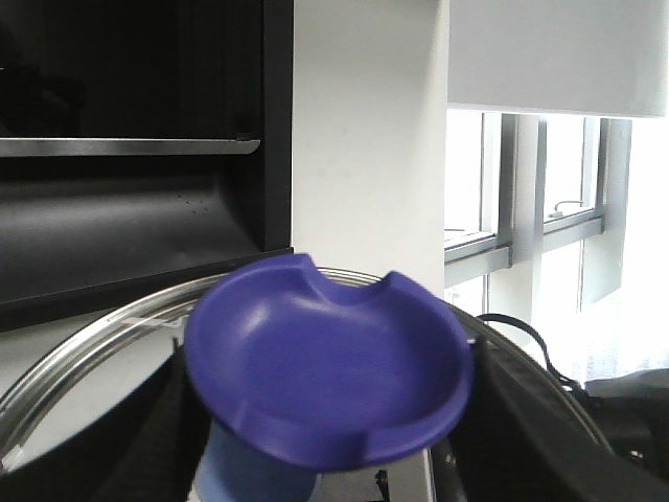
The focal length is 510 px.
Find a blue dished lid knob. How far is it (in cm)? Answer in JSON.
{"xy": [330, 375], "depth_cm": 10.9}
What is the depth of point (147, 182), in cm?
44.5
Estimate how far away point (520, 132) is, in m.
1.650
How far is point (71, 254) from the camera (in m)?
0.387
